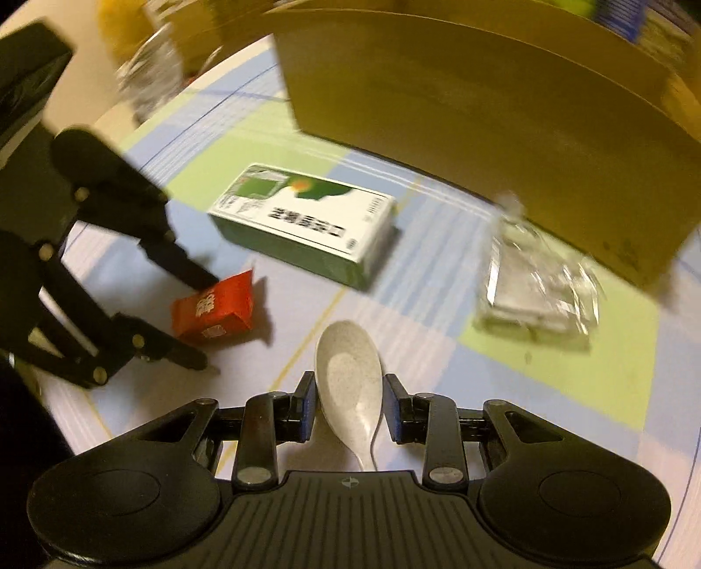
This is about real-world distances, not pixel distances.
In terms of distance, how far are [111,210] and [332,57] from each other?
172mm

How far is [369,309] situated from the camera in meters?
0.187

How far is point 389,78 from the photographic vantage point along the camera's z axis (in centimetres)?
17.5

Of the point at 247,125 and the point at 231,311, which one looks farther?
the point at 247,125

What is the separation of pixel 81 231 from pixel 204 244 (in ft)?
0.585

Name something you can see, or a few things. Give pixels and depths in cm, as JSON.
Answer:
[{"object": "packet", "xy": [215, 306], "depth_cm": 16.7}, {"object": "white speckled spoon", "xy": [351, 381], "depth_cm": 14.5}]

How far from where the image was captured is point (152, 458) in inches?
2.11

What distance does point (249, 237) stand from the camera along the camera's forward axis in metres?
0.199

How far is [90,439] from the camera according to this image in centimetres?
15.9

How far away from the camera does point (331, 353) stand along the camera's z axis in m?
0.148

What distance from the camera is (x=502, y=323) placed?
176 millimetres

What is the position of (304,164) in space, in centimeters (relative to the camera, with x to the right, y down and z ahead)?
(-3.6, -11.4, 24.8)

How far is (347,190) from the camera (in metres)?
0.189

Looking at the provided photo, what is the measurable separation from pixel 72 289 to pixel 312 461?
0.446 feet

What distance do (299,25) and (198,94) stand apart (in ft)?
0.870

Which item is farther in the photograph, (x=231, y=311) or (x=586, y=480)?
(x=231, y=311)

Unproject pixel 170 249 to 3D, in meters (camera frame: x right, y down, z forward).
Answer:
(-0.101, -0.031, 0.165)

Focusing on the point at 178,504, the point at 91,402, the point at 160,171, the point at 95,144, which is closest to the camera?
the point at 178,504
